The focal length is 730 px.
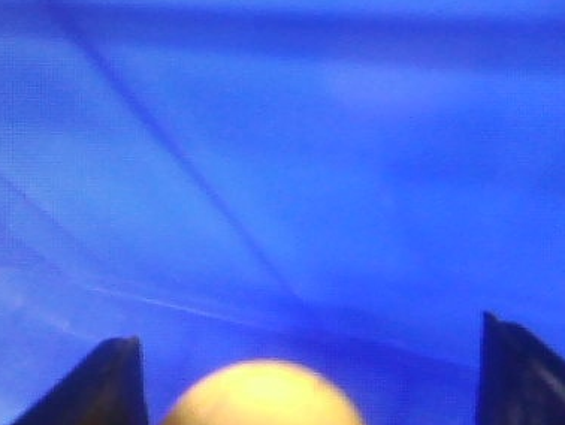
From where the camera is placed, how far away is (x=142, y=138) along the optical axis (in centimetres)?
13.6

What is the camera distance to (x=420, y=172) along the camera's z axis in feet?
0.364

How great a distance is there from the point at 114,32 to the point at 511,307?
0.090 meters

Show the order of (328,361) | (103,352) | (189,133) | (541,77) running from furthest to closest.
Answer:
(328,361), (189,133), (103,352), (541,77)

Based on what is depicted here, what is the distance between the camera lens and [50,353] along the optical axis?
0.752ft

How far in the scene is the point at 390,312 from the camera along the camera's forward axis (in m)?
0.170

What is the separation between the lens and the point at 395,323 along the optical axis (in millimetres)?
175

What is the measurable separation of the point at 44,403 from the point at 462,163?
6.4 centimetres

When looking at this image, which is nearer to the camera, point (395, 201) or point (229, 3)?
point (229, 3)

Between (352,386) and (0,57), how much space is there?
11.8 cm

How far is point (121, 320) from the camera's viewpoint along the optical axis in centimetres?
22.6

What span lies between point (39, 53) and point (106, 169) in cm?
3.9

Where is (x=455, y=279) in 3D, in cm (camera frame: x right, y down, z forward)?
(3.3, 1.3, 14.1)

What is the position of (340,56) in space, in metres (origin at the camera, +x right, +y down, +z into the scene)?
(0.007, -0.020, 0.093)

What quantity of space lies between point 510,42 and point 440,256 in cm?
6.1

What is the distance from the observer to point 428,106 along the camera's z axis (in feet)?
0.314

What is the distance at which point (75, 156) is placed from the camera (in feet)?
0.509

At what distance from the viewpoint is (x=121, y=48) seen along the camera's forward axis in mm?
111

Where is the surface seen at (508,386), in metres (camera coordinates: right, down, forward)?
(0.031, 0.024, 0.102)

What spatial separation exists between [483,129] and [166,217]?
0.090m

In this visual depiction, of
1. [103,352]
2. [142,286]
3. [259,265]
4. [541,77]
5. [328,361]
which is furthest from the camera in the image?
[142,286]

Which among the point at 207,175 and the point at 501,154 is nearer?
the point at 501,154

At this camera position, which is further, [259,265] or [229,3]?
[259,265]
